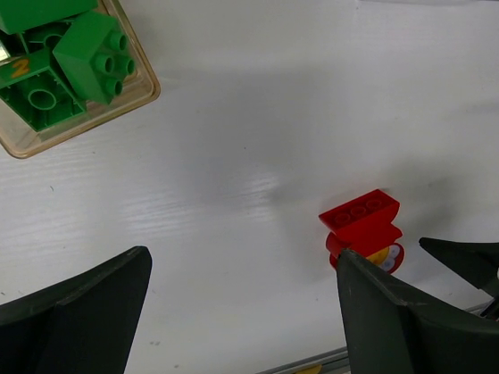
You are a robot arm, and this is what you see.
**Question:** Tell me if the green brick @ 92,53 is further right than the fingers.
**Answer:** No.

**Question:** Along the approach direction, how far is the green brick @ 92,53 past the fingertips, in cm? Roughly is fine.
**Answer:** 8

